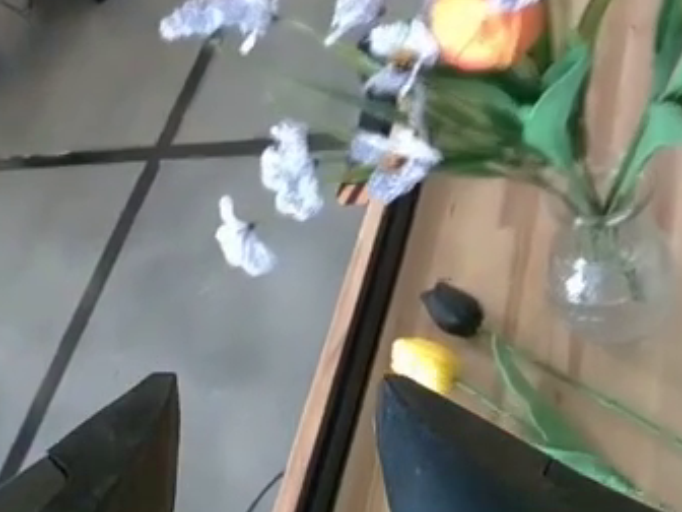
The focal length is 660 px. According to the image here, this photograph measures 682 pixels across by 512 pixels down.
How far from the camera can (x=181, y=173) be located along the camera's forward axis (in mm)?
2180

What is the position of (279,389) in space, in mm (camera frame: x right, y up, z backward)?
(-150, -317, -1556)

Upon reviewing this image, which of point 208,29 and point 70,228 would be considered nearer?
point 208,29

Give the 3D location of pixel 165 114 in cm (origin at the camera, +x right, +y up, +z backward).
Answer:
(-65.7, 52.8, -241.8)

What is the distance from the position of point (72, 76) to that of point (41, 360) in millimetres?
1520

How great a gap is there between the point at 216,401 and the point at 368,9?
4.827ft

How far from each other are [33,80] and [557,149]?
3209mm

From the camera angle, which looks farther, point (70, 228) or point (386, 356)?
point (70, 228)

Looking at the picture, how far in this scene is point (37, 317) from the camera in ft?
6.72

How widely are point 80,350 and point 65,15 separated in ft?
6.94

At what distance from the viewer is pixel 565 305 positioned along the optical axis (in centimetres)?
43.2

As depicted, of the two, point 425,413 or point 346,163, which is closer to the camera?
point 425,413

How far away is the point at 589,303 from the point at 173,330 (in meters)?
1.51

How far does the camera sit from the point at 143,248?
2036 mm

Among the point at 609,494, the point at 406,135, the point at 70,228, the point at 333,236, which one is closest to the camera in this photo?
the point at 609,494

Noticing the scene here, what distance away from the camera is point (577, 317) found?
17.02 inches

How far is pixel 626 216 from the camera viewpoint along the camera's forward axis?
363 mm

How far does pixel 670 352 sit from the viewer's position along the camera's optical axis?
44.9cm

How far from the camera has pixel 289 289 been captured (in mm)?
1723

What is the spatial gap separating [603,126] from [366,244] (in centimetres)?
20.5

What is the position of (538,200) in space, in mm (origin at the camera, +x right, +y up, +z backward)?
(150, 42, -547)

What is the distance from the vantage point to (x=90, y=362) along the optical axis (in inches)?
72.55

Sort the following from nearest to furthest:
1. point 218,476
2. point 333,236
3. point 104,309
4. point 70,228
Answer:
point 218,476, point 333,236, point 104,309, point 70,228
